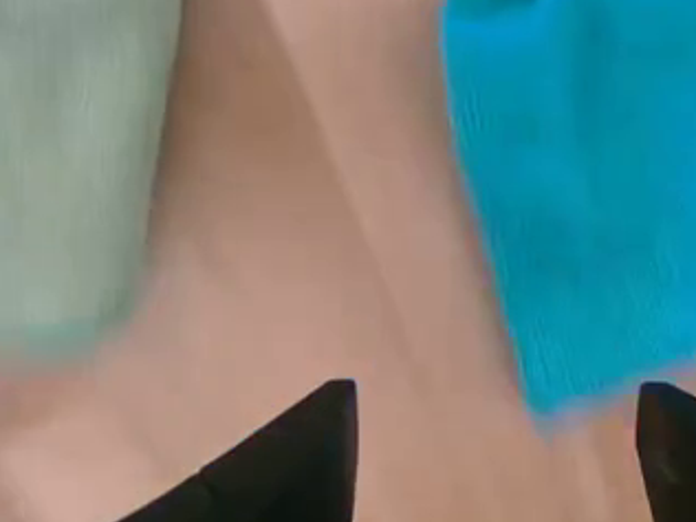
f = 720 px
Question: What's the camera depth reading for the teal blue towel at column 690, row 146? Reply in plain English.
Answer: It's roughly 201 millimeters from the lens.

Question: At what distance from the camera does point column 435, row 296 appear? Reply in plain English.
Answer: Roughly 232 millimeters.

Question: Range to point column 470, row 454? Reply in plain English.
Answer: Estimated at 255 millimeters.

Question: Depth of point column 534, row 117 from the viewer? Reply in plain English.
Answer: Around 190 millimeters.

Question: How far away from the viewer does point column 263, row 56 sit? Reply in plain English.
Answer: Point column 263, row 56 sits about 205 millimeters away.

